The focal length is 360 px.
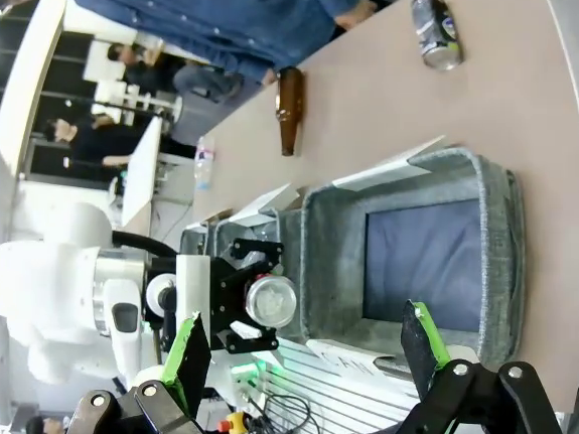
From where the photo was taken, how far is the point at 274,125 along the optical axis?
0.850 meters

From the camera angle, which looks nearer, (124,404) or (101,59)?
(124,404)

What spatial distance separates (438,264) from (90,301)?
399 mm

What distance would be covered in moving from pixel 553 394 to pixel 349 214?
38.3 centimetres

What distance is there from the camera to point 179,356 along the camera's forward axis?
11.5 cm

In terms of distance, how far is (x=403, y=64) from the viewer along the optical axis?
0.527 metres

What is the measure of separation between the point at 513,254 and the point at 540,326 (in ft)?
0.294

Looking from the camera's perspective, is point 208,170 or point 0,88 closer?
point 208,170

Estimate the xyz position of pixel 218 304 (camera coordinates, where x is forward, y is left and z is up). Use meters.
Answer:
(0.364, 0.073, -0.089)

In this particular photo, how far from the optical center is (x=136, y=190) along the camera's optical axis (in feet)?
8.087

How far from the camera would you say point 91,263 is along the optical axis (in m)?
0.308

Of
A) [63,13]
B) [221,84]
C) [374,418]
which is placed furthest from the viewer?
[63,13]

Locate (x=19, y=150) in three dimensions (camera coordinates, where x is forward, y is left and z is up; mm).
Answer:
(4338, 3982, 1031)

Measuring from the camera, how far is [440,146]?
0.418 m

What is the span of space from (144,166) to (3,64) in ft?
13.637

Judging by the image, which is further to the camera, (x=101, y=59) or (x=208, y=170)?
(x=101, y=59)

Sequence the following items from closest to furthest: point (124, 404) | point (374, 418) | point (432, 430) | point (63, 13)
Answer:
point (432, 430)
point (124, 404)
point (374, 418)
point (63, 13)

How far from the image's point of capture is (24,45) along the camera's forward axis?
4.167 metres

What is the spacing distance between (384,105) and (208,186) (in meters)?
0.750

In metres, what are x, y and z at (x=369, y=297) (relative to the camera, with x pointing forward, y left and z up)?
(0.530, -0.119, -0.120)

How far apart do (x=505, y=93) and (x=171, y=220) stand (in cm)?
288.4

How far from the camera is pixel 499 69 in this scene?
385mm

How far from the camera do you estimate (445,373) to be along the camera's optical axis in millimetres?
95
